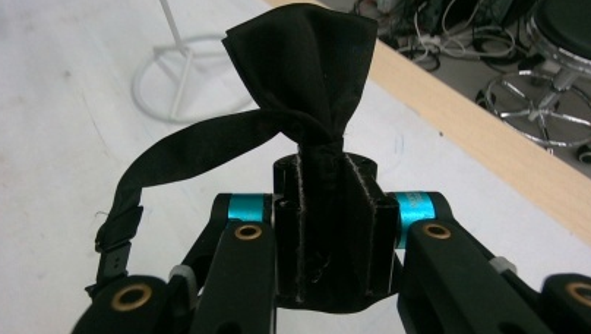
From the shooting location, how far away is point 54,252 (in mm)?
223

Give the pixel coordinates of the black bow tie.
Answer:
[302, 75]

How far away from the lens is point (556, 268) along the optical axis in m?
0.208

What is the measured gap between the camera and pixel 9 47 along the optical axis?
36.9cm

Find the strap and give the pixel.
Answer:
(174,150)

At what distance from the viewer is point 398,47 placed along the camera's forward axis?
137.4cm

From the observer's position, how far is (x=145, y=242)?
226mm

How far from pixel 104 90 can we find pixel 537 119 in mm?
1187

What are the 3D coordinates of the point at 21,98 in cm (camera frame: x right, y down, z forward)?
(-28.0, -7.0, 31.7)

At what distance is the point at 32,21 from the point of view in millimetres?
402

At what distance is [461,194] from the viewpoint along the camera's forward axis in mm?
241

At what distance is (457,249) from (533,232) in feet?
0.687

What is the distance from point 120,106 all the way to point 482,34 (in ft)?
5.162

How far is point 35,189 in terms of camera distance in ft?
0.833

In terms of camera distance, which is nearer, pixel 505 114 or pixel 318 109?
pixel 318 109

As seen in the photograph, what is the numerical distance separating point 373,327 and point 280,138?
6.35 inches

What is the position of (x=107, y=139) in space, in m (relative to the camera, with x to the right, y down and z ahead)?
(-0.170, -0.024, 0.283)

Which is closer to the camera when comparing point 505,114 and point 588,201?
point 588,201

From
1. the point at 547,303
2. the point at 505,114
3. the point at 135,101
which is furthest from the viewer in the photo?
the point at 505,114
